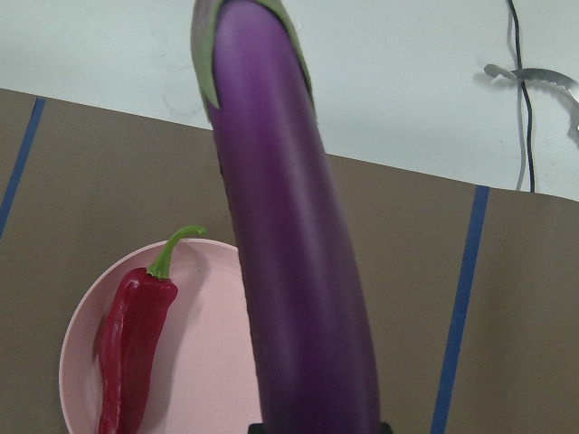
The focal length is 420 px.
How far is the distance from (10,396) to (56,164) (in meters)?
0.207

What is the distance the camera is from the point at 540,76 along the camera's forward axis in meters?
0.438

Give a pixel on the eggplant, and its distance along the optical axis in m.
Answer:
[289,270], 0.101 m

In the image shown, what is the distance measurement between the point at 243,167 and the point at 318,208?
2.2cm

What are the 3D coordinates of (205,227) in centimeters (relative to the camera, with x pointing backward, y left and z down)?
(-36.0, 7.2, 0.7)

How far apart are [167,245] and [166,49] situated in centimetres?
28.5

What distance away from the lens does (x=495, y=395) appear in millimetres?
315

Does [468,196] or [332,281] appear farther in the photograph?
[468,196]

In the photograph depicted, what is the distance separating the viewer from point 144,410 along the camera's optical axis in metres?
0.318

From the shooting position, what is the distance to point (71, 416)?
0.315m

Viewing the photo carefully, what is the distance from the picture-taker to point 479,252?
33.1 centimetres

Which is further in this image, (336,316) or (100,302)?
(100,302)

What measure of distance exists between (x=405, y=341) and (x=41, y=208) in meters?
0.337

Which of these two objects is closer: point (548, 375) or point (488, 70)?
point (548, 375)

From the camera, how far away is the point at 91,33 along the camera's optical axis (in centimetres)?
51.3

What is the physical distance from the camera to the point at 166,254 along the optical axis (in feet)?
1.067

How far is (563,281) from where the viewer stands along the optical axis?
321 millimetres

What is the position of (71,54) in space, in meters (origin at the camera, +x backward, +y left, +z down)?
(-0.511, 0.267, -0.201)
